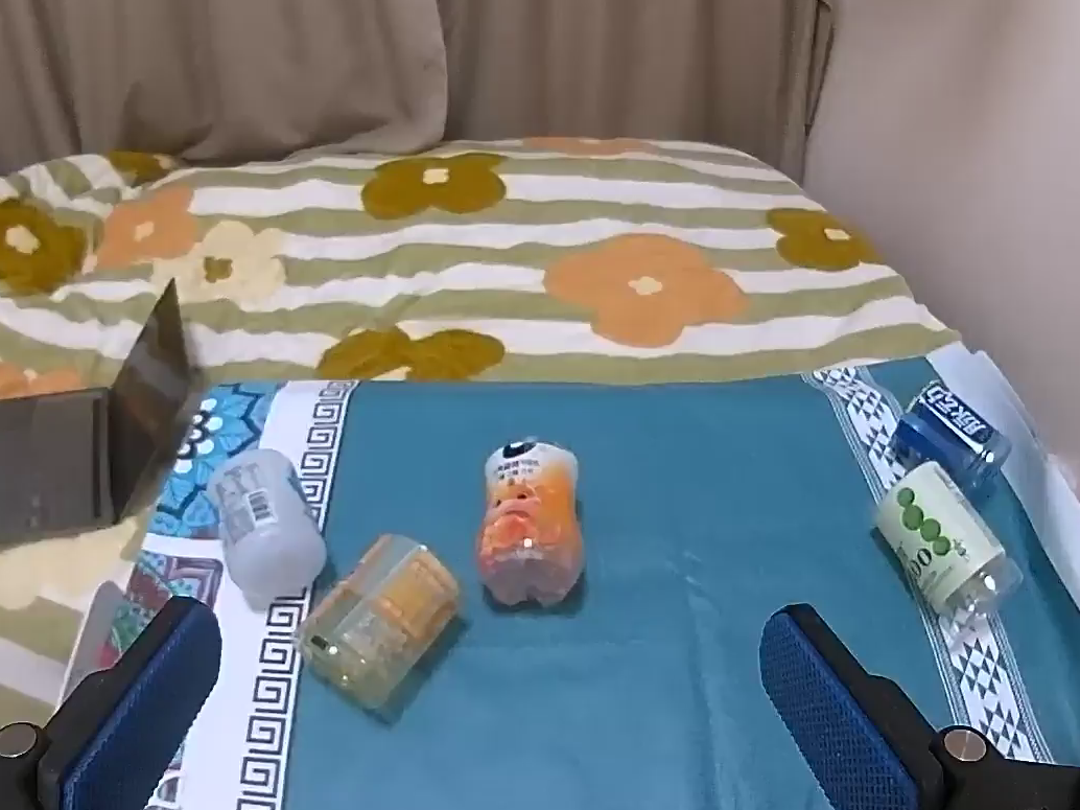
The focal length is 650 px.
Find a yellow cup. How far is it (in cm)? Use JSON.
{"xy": [381, 621], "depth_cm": 30.5}
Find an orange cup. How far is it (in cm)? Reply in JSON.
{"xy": [530, 529], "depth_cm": 34.0}
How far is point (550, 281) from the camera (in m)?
0.927
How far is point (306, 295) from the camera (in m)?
0.935
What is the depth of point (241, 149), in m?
1.363
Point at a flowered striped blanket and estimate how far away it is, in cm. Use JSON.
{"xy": [455, 250], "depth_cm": 98.3}
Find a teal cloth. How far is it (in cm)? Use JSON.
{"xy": [604, 720], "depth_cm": 31.8}
